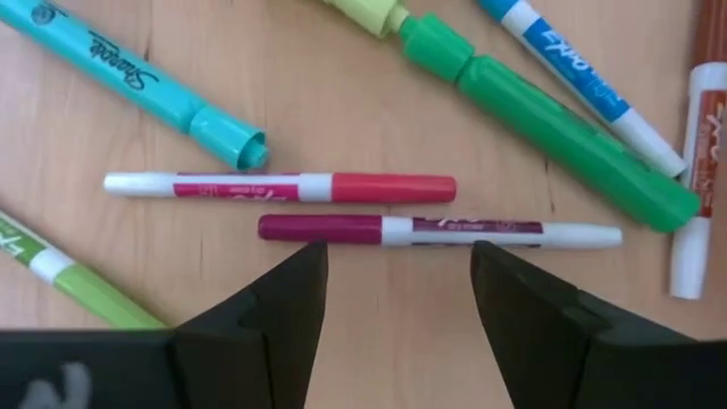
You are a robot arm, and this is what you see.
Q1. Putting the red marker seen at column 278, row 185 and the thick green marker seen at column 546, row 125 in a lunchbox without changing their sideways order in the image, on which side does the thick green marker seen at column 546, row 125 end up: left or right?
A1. Right.

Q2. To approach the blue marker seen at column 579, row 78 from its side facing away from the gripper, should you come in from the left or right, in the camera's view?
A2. Right.

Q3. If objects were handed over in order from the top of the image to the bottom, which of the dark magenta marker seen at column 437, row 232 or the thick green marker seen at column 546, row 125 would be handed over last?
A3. The dark magenta marker.

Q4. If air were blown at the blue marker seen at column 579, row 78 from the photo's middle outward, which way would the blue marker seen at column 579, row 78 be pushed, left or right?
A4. Right.

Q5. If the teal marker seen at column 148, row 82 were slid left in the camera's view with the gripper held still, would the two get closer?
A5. No.

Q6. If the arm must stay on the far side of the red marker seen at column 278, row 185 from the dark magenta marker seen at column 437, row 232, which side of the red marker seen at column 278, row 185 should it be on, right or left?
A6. Left.

